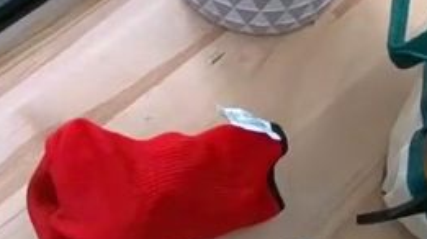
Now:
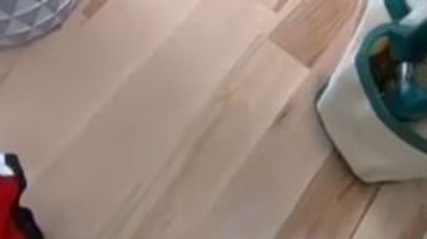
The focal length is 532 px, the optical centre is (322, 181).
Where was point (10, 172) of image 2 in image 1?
[278, 137]
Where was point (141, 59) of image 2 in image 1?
[376, 59]
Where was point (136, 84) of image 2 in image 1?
[369, 80]
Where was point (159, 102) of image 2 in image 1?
[387, 99]
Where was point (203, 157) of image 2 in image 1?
hidden
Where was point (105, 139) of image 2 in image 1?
[338, 125]
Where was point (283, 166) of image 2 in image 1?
out of view
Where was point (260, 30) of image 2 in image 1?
out of view
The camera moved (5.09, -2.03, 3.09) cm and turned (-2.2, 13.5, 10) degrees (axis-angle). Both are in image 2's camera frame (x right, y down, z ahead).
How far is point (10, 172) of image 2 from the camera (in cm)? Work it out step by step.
Match in image 1: (278, 137)
Lens distortion: small
Without the rotation = (278, 137) rotated by (2.2, -13.5, -10) degrees = (138, 134)
Shift in x = 138 - 10 = 128 px
Pixels from centre = 138 - 322 = -184 px
Depth = (focal length · move right - pixels from centre · move ahead) / shift = (532 · 5.09 - (-184) · 3.09) / 128 = (2707.88 - (-568.56)) / 128 = 3276.44 / 128 = 25.6 cm
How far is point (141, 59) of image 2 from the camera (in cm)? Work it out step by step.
Match in image 1: (376, 59)
Lens distortion: small
Without the rotation = (376, 59) rotated by (2.2, -13.5, -10) degrees = (226, 40)
Shift in x = 226 - 141 = 85 px
Pixels from centre = 226 - 322 = -96 px
Depth = (focal length · move right - pixels from centre · move ahead) / shift = (532 · 5.09 - (-96) · 3.09) / 85 = (2707.88 - (-296.64)) / 85 = 3004.52 / 85 = 35.3 cm
